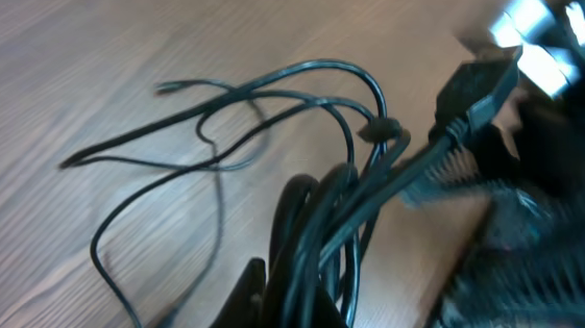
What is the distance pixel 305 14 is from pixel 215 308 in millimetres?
410

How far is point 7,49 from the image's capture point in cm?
35.3

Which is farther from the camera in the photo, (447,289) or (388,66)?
(388,66)

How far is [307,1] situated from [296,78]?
13.1 centimetres

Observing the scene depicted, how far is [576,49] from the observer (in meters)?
0.145

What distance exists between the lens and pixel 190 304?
0.357 meters

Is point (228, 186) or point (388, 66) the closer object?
point (228, 186)

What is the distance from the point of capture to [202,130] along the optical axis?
403 mm

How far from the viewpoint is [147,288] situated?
0.346m

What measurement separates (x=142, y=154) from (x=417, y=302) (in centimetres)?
38.8

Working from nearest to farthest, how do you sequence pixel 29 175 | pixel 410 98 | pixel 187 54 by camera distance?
pixel 29 175
pixel 187 54
pixel 410 98

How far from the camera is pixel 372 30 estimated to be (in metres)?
0.530

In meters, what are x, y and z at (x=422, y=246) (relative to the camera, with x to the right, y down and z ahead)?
(0.179, 0.113, 0.468)

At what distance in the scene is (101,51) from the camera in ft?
1.262

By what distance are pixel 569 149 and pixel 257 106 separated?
1.086 ft

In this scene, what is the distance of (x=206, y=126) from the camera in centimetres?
40.6

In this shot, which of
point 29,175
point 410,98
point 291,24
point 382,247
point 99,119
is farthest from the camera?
point 410,98

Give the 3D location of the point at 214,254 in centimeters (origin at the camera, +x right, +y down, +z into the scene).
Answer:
(-8.7, 10.0, 37.6)

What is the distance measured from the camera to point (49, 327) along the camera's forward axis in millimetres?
313

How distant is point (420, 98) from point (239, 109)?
289mm

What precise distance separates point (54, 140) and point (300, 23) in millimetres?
345

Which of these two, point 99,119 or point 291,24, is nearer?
point 99,119

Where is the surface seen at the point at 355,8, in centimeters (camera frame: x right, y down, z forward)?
(9.8, -24.4, 52.8)
